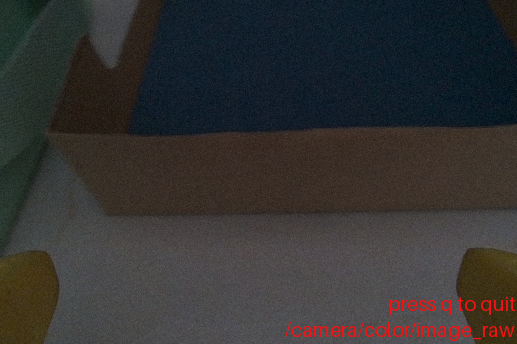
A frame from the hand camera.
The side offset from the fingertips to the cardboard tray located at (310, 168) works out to 1.9 cm right.
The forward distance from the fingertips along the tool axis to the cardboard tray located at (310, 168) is 5.0 cm.
